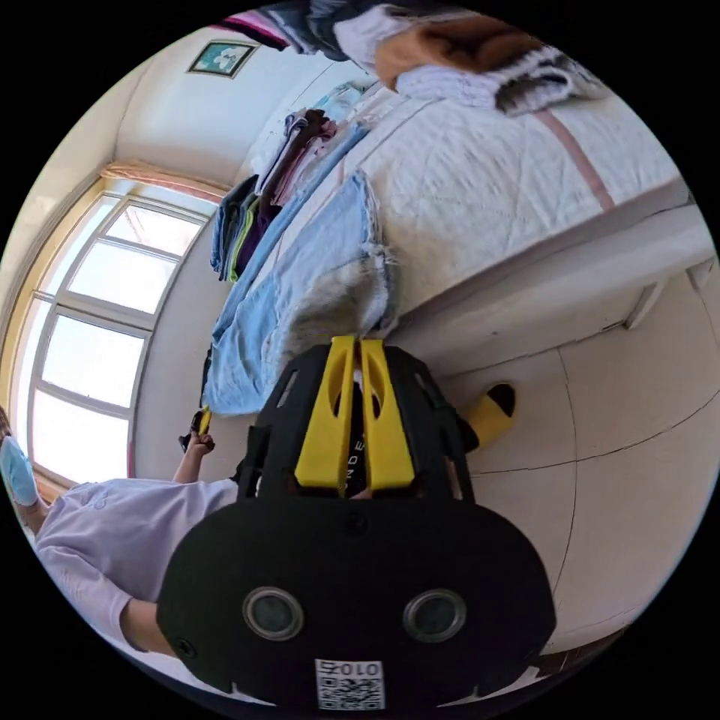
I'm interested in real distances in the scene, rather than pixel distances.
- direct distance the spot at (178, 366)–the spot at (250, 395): 50.5 inches
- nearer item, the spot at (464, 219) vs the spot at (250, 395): the spot at (464, 219)
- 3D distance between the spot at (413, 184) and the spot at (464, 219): 1.9 inches
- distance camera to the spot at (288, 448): 2.6 inches
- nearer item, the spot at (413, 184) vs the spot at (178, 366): the spot at (413, 184)
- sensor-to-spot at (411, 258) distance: 5.7 inches
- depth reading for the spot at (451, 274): 5.1 inches
